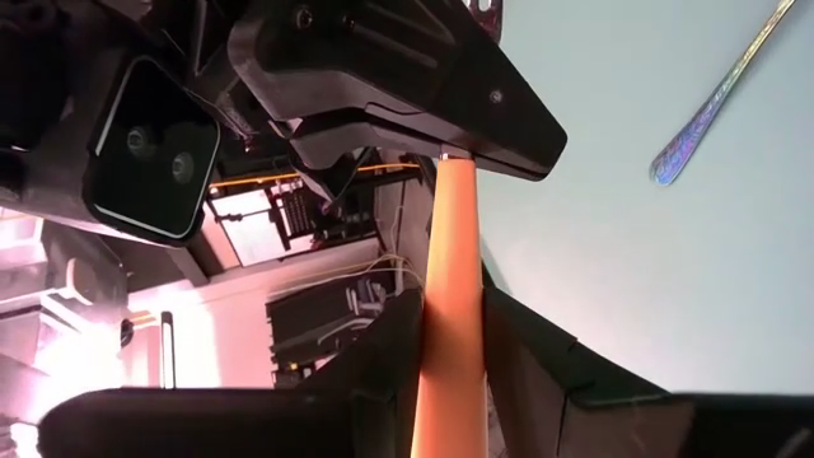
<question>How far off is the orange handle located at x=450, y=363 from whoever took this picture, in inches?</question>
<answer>3.5in</answer>
